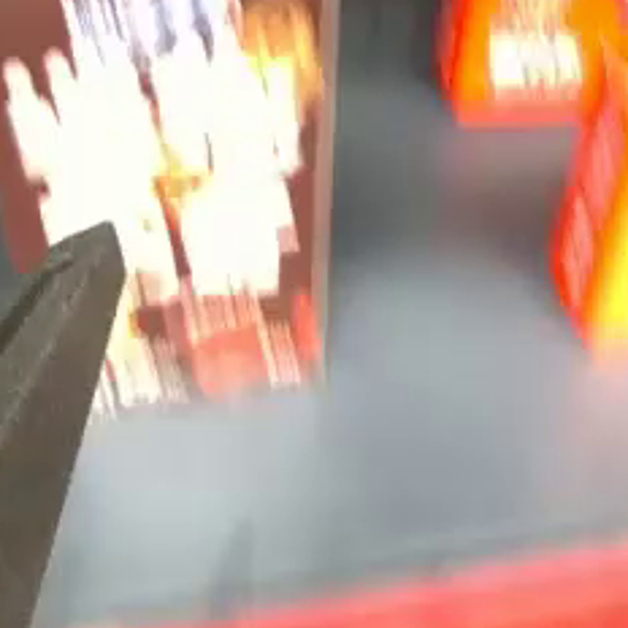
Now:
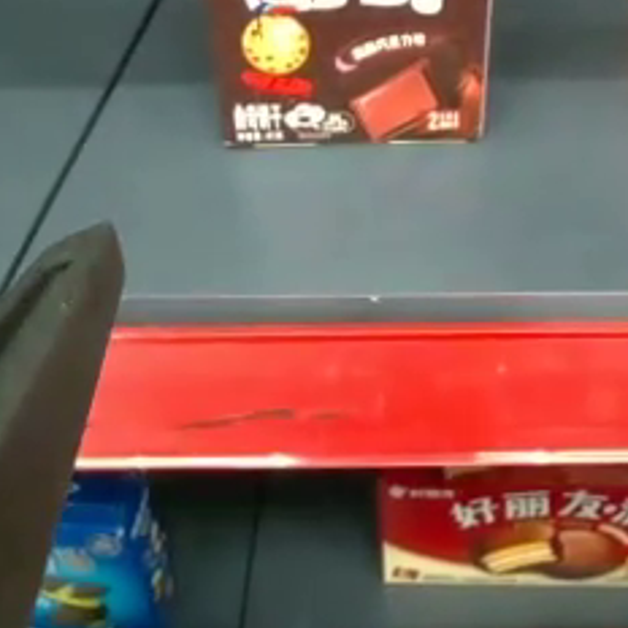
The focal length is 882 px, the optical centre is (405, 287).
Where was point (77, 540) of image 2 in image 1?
out of view
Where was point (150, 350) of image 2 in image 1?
out of view
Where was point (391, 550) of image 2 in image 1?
out of view
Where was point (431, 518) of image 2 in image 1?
out of view
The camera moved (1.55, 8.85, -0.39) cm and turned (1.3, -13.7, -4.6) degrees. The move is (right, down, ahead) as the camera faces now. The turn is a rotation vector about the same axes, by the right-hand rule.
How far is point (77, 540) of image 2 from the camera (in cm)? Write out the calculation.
Match in image 1: out of view, so can't triangulate
Estimated depth ≈ 54.5 cm
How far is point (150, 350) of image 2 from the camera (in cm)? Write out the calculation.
Match in image 1: out of view, so can't triangulate
Estimated depth ≈ 24.6 cm
